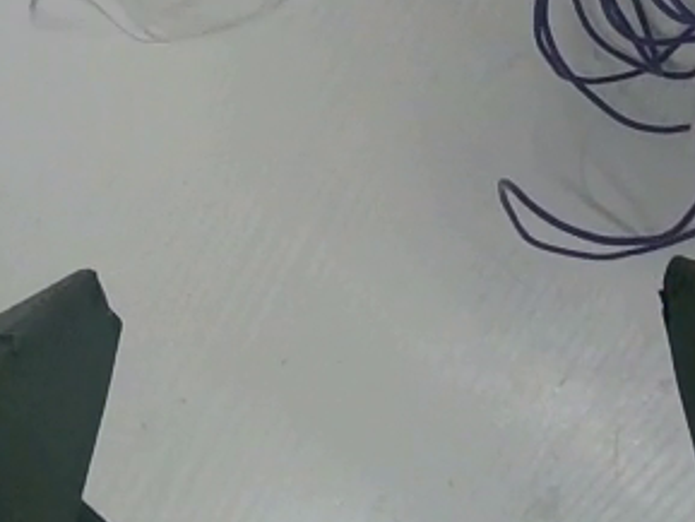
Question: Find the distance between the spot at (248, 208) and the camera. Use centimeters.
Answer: The spot at (248, 208) sits about 31.3cm away.

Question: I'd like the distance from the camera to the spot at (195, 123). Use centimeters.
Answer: About 31.5cm from the camera.

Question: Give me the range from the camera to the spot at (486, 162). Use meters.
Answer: About 0.277m.

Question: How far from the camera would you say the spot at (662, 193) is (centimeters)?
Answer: Depth: 25.8cm.

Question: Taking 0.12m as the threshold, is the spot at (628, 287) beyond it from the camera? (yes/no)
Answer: yes

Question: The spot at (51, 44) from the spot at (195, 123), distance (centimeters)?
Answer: Close to 6.5cm.

